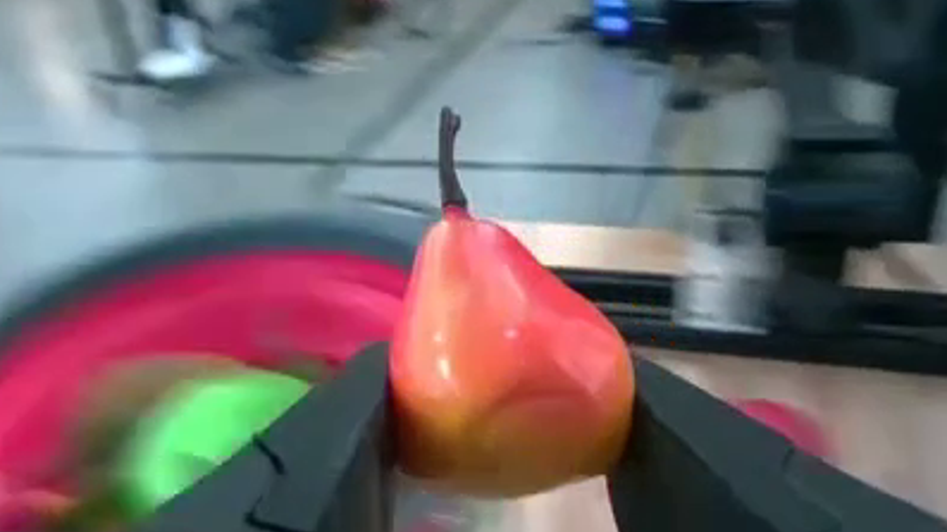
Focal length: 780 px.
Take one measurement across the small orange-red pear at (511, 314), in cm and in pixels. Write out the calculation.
Real span ≈ 2.7 cm
Edges: (406, 291), (623, 339)
Span in the image = √((623 - 406)² + (339 - 291)²) = 222 px
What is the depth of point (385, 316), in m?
0.31
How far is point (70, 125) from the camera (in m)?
3.79
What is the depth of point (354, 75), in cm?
407.4
